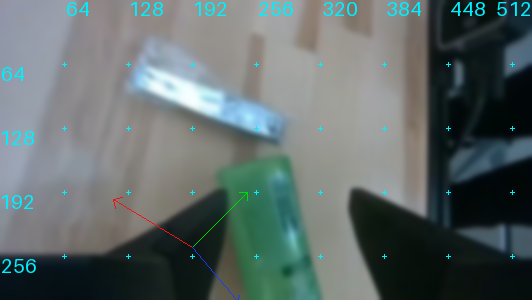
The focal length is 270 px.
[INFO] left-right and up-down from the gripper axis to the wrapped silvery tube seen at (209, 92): 4 centimetres left, 4 centimetres up
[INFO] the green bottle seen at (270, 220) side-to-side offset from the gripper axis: 1 centimetre left
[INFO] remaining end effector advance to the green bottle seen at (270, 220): 1 centimetre
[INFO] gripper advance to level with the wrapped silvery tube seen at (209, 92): 5 centimetres
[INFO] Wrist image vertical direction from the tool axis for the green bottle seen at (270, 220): down
